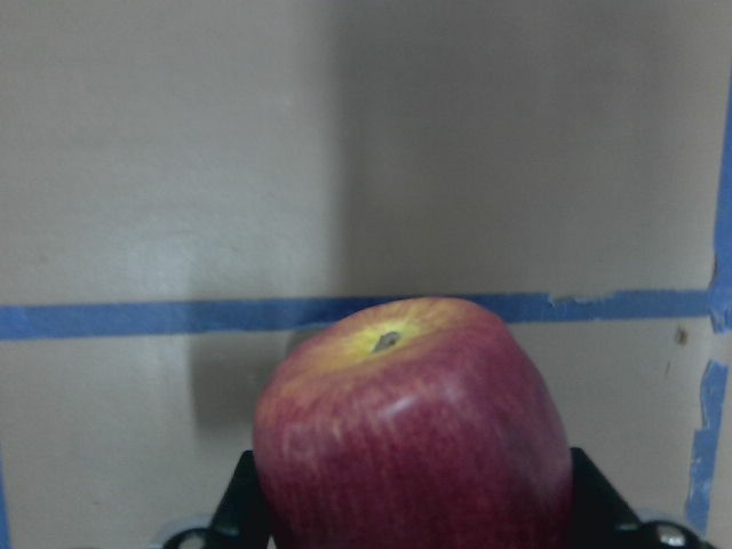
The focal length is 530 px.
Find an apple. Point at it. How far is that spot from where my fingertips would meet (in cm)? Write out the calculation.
Where the fingertips would meet: pixel (410, 466), depth ≈ 16.0 cm
Apple: pixel (410, 431), depth ≈ 11.2 cm
Ahead = object depth − fingertip depth = 11.2 − 16.0 = -4.8 cm
Right of the fingertips ≈ -0.4 cm
Down from the fingertips ≈ -2.5 cm
Straight-line distance = √(ahead² + right² + down²) = √((-4.8)² + (-0.4)² + (-2.5)²) = 5.4 cm
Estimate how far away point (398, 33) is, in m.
0.151
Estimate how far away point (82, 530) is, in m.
0.166
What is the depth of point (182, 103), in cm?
14.7
